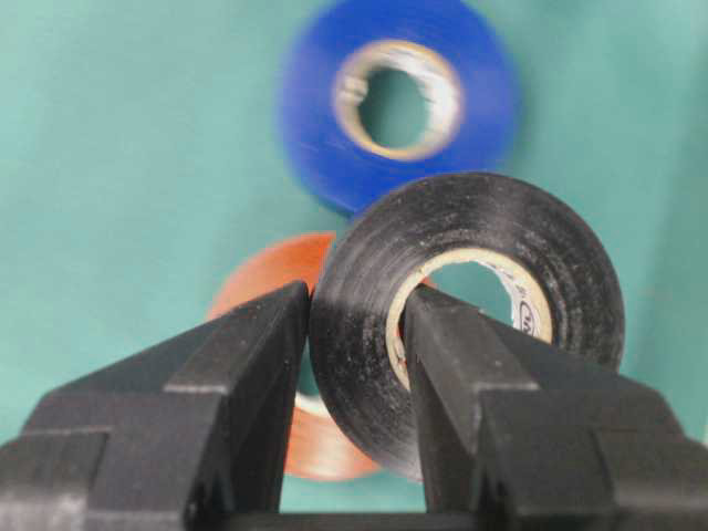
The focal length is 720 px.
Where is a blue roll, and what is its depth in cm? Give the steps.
Position in the image: (440, 43)
Edges: (281, 129), (505, 56)
Span in pixels = sqrt((505 - 281)^2 + (129 - 56)^2) = 236 px
Physical span: about 7.4 cm
Distance from the camera = focal length * physical span / span in pixels = 720 * 7.4 / 236 = 22.6 cm
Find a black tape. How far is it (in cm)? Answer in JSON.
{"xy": [434, 216], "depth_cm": 13.7}
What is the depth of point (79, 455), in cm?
7.9
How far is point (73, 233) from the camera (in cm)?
22.1
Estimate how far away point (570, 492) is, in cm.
7.7
